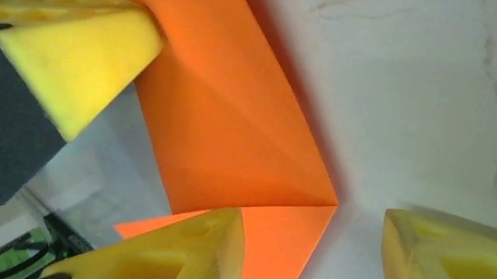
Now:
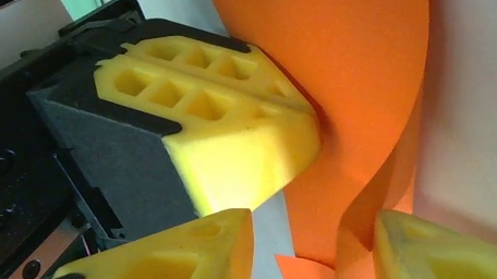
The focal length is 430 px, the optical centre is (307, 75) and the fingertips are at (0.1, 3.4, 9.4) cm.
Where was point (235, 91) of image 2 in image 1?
[69, 7]
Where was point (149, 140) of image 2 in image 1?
out of view
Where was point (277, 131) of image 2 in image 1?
[109, 21]
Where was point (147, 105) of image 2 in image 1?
out of view
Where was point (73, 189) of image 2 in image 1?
out of view
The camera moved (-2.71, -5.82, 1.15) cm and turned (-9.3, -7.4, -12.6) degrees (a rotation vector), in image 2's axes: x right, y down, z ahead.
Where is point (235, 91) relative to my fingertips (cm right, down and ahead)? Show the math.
In image 1: (69, 7)
Lens distortion: small
Corrected for the turn = (69, 7) rotated by (9.3, 7.4, 12.6) degrees = (155, -105)
Disparity in y = -105 - 91 = -196 px
Pixels from centre = -105 - 75 = -180 px
Depth = (focal length × move down - pixels from centre × move ahead) / disparity = (430 × (-5.82) - (-180) × 1.15) / (-196) = (-2502.6 - (-207)) / (-196) = -2295.6 / (-196) = 11.7 cm
Right of the camera = (x - centre x) × depth / focal length = (235 - 307) × 11.7 / 430 = -2.0 cm
Down from the camera = (y - centre y) × depth / focal length = (91 - 75) × 11.7 / 430 = 0.4 cm
From the fingertips = (right, down, depth) - fingertips = (-2.0, 0.4, 11.7) - (0.1, 3.4, 9.4) = (-2.1, -3.0, 2.3) cm
If I closed now, would that point be between the fingertips? no
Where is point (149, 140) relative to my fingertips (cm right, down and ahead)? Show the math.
In image 1: out of view, so can't triangulate
Depth ≈ 10.5 cm
Right of the camera = (x - centre x) × depth / focal length = (149 - 307) × 10.5 / 430 = -3.9 cm
Down from the camera = (y - centre y) × depth / focal length = (140 - 75) × 10.5 / 430 = 1.6 cm
From the fingertips = (right, down, depth) - fingertips = (-3.9, 1.6, 10.5) - (0.1, 3.4, 9.4) = (-4.0, -1.8, 1.1) cm
If I closed now, would that point be between the fingertips? no
